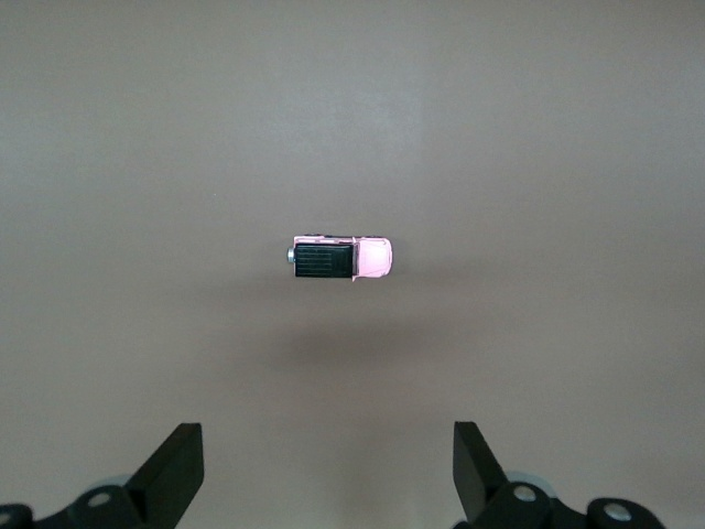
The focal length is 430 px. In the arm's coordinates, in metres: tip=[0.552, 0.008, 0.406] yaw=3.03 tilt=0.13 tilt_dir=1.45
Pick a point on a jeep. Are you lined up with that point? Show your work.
Jeep: at (342, 258)
Going straight down, the gripper lands at: (347, 254)
Offset right in the picture: about -0.007 m
Offset up in the picture: about -0.005 m
Picture right, in the arm's axes = (cos(yaw), sin(yaw)) = (cos(3.03), sin(3.03)) = (-0.994, 0.111)
Picture up, in the arm's axes = (-sin(yaw), cos(yaw)) = (-0.111, -0.994)
Move = offset right * picture right + offset up * picture up = -0.007 * (-0.994, 0.111) + (-0.005) * (-0.111, -0.994) = (0.008, 0.004) m
Target = tip + move = (0.552, 0.008) + (0.008, 0.004) = (0.560, 0.012) m
Distance to move = sqrt(0.008^2 + 0.004^2) = 0.009 m
Lined up (within 0.02 m)? 0.009 < 0.02, so yes
